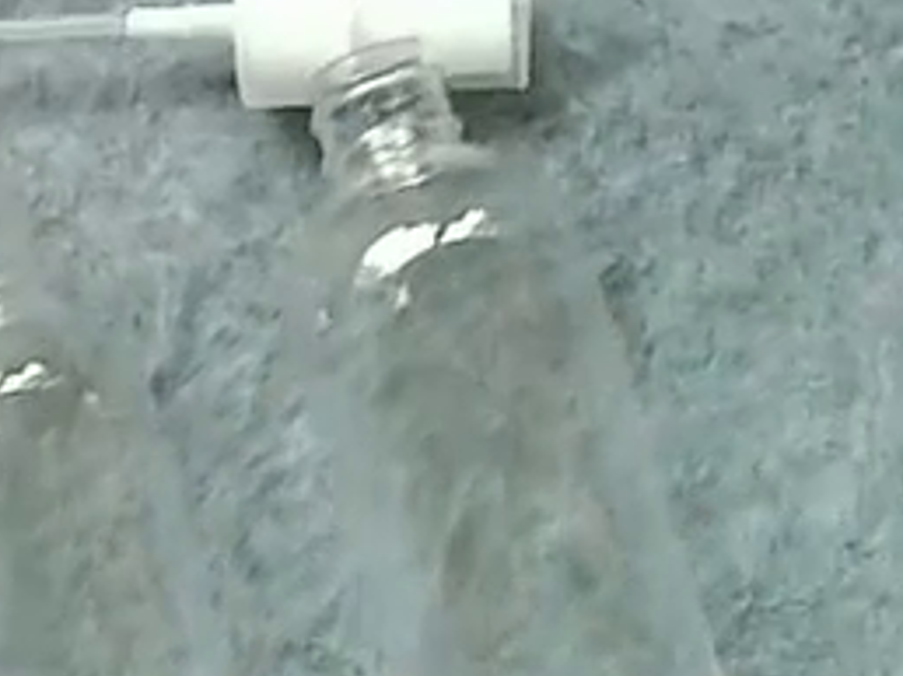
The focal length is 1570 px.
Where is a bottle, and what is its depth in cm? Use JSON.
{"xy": [530, 593], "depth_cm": 21.0}
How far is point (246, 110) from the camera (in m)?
0.240
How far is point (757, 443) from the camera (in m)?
0.229
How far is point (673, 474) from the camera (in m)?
0.231
